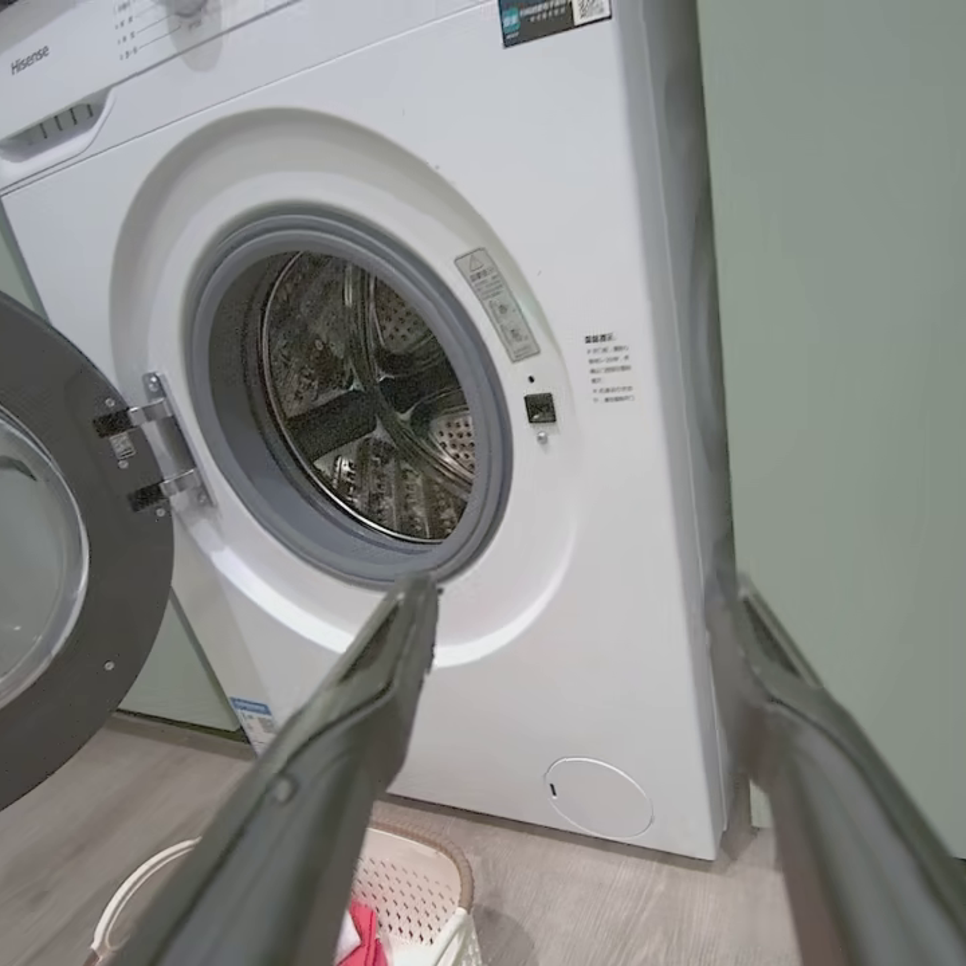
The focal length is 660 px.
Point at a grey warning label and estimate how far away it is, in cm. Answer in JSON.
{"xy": [486, 279], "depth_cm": 46.4}
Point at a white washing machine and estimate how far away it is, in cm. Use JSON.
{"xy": [354, 196], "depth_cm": 47.2}
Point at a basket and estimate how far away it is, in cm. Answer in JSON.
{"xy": [413, 870], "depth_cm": 56.9}
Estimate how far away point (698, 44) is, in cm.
36.3
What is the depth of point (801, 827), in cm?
6.7
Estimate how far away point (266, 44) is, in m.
0.431
